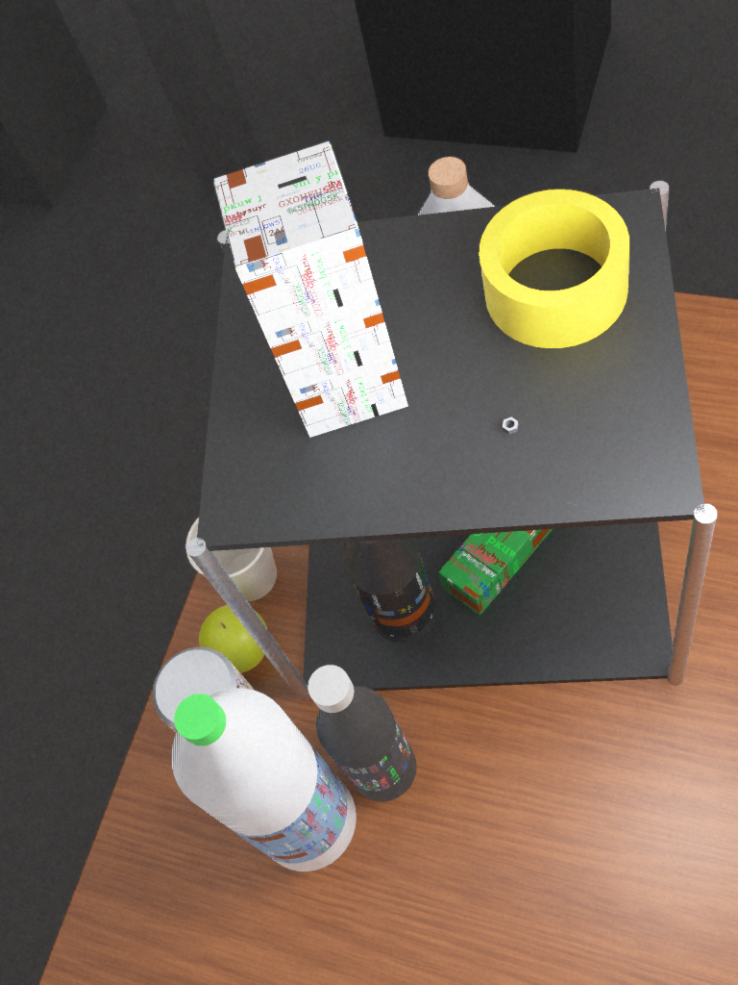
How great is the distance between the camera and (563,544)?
3.457ft

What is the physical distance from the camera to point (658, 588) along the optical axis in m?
1.017

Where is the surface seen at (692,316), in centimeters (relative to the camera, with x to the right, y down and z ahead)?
(33.4, -18.1, 115.5)

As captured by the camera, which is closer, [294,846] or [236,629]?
[294,846]

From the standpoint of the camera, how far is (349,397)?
2.476ft

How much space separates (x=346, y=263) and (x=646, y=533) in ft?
1.688

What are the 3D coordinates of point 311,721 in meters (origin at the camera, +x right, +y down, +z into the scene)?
(-0.052, 0.210, 1.025)

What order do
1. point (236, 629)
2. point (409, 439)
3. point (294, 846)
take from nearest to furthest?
point (409, 439) < point (294, 846) < point (236, 629)

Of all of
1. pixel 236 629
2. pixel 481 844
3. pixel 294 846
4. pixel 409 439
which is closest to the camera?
pixel 409 439

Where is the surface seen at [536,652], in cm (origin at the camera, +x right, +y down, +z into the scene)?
(15.1, 14.4, 100.9)

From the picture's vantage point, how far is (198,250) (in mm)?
2252

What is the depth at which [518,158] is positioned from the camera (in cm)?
221.4

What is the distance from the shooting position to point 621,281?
0.754m

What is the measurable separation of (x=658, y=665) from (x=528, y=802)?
0.544 ft

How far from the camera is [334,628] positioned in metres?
1.056

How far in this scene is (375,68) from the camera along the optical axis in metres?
2.146

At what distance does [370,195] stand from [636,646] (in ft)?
4.790

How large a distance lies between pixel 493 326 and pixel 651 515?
18.4 cm

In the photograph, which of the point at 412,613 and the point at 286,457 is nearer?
the point at 286,457

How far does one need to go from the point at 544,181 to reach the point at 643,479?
157.7 cm

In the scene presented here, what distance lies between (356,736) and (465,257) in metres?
0.367

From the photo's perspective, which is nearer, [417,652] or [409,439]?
[409,439]

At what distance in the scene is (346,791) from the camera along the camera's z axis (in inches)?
37.82
